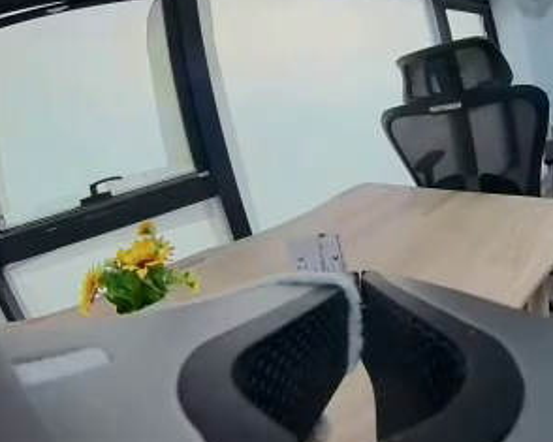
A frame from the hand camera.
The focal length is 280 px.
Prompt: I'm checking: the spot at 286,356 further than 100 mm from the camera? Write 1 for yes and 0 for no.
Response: 0

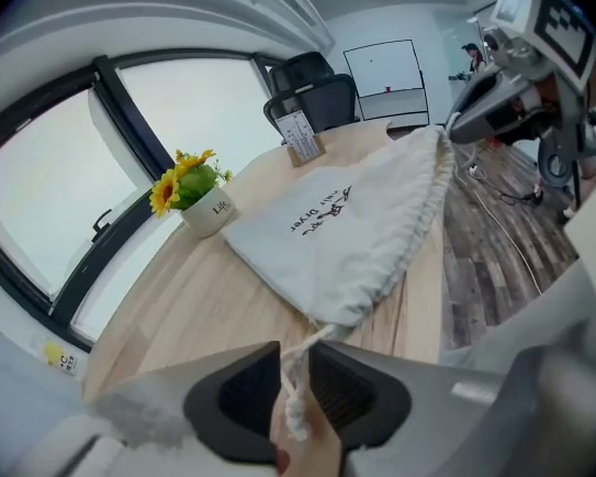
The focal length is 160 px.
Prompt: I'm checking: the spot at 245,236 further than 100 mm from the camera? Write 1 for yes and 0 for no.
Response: 1

